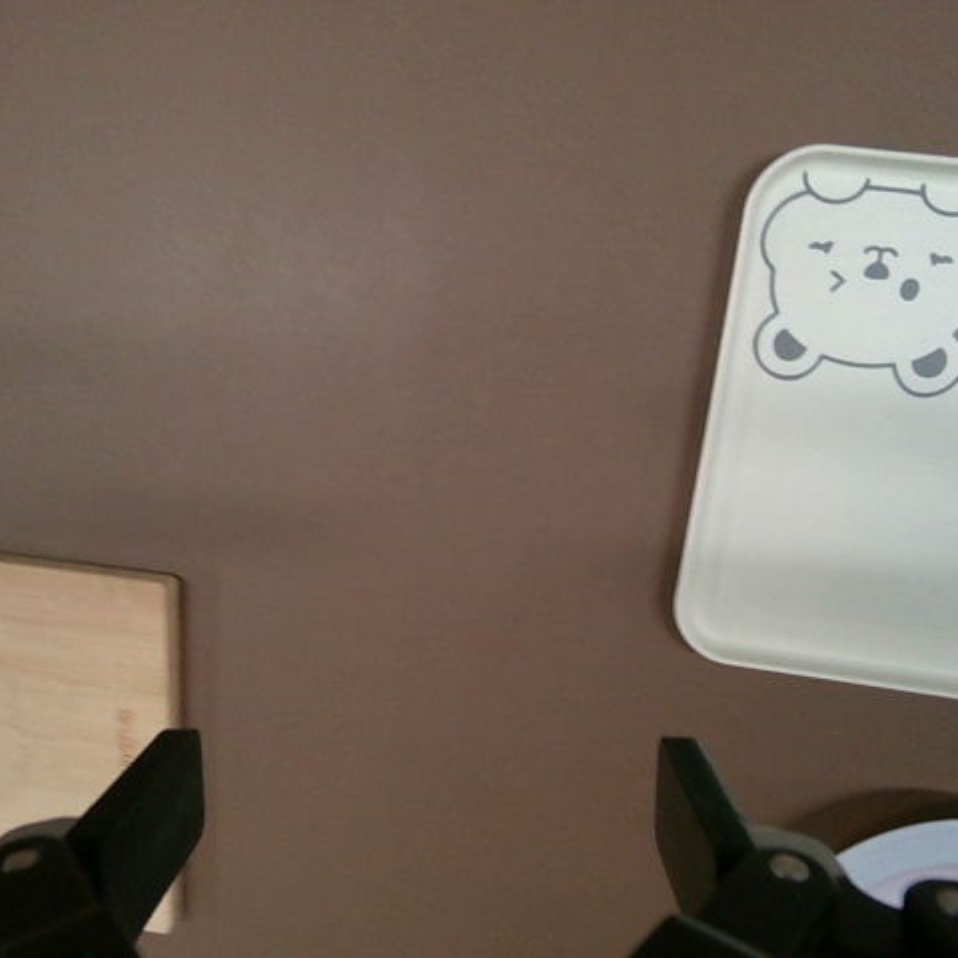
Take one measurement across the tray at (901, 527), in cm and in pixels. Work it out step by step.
Real span ≈ 27.4 cm
Opposite edges: (890, 688), (944, 158)
Span in pixels = √((944 − 890)² + (688 − 158)²) = 533 px
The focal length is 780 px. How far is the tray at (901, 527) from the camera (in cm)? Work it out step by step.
Distance from the camera = focal length × real span ÷ span in pixels = 780 × 27.4 ÷ 533 = 40.1 cm
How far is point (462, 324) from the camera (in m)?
0.414
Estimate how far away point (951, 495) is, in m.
0.399
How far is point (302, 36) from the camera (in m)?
0.394
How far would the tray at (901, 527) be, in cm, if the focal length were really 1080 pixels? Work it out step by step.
Distance from the camera = focal length × real span ÷ span in pixels = 1080 × 27.4 ÷ 533 = 55.5 cm
